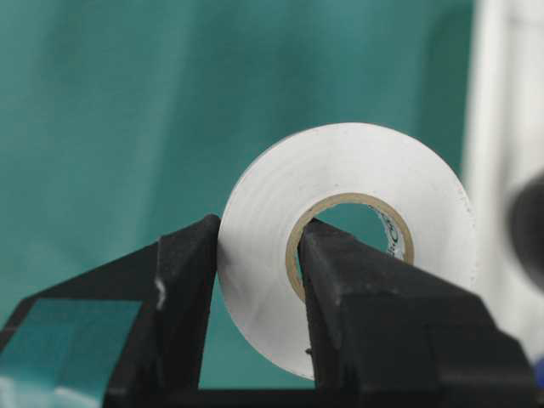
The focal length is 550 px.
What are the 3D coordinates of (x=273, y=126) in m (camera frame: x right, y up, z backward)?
(0.002, 0.042, -0.269)

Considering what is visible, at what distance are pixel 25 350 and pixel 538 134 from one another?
273 mm

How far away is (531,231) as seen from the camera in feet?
0.818

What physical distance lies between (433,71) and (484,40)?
3.4cm

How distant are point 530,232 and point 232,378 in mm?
149

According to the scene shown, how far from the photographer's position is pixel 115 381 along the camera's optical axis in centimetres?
7.7

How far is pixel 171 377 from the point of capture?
0.369 feet

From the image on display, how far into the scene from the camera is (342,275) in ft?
0.335

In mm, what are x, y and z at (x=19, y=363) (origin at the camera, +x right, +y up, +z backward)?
(-35, -21, -77)

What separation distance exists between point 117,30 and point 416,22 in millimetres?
153

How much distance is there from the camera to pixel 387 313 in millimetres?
85

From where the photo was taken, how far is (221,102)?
269mm

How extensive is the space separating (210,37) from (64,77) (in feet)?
0.240

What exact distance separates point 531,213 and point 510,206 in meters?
0.011

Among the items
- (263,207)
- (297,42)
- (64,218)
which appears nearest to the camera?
(263,207)

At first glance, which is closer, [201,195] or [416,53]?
[201,195]

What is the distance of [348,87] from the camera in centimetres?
27.7

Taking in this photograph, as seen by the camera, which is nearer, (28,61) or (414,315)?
(414,315)

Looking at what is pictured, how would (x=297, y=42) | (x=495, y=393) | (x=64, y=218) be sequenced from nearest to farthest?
(x=495, y=393) → (x=64, y=218) → (x=297, y=42)

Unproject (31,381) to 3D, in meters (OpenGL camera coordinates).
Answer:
(-0.033, -0.024, -0.077)

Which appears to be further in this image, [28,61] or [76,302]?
[28,61]

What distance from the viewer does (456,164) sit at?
0.274 m

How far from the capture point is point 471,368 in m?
0.078
